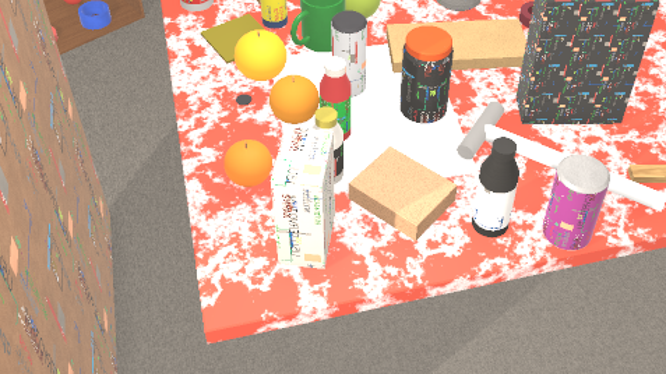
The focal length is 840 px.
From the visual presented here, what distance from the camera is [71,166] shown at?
1.810 metres

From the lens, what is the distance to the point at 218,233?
1.127 meters

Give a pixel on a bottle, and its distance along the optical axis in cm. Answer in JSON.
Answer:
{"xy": [496, 189], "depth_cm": 104.3}

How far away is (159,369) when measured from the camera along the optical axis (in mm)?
1997

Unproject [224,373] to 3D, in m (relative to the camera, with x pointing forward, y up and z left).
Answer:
(1.986, -0.429, 0.250)

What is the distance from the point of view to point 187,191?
1.177 m

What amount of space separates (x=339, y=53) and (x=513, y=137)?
0.284 m

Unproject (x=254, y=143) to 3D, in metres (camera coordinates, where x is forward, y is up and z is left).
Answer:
(1.156, 0.061, 0.107)

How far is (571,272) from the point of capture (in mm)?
2152

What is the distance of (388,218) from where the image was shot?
112.2 centimetres

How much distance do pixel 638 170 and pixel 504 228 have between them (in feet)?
0.756

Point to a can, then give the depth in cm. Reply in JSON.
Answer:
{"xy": [575, 201], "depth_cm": 102.3}

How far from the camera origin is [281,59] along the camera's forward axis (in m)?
1.291

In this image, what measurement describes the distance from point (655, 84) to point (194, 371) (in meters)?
1.227

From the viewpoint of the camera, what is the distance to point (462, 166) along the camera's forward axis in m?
1.200
